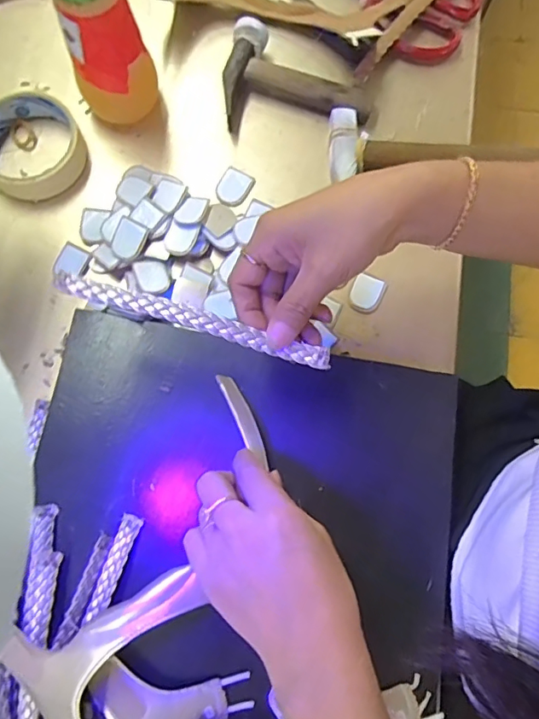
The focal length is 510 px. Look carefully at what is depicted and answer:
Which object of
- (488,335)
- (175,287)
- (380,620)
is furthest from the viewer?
(488,335)

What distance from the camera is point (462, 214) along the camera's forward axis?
1.013 feet

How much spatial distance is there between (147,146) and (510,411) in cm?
41.0

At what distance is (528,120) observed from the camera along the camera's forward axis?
1302 millimetres

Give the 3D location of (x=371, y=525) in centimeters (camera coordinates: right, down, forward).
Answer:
(7.5, 12.3, 36.9)

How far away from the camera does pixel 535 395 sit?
497 mm

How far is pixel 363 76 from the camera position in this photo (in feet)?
1.50

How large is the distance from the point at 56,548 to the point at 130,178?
296 millimetres

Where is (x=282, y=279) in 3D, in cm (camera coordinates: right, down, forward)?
(0.8, -5.1, 33.1)

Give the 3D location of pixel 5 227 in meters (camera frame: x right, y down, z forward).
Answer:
(-0.223, -0.110, 0.431)

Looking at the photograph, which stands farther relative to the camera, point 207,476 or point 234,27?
point 234,27

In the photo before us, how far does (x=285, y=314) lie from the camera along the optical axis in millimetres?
307

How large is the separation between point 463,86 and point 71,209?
36.2 cm

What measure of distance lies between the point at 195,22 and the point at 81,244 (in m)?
0.23

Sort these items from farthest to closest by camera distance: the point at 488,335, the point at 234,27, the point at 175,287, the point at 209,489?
the point at 488,335 → the point at 234,27 → the point at 175,287 → the point at 209,489

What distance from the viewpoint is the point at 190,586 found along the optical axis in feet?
0.96

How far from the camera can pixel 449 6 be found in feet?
1.58

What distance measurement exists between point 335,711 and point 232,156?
1.368 ft

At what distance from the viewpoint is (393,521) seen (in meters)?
0.37

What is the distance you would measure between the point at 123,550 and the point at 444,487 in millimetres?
236

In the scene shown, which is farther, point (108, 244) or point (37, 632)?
point (108, 244)

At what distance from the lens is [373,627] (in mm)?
345

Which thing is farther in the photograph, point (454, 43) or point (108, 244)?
point (454, 43)
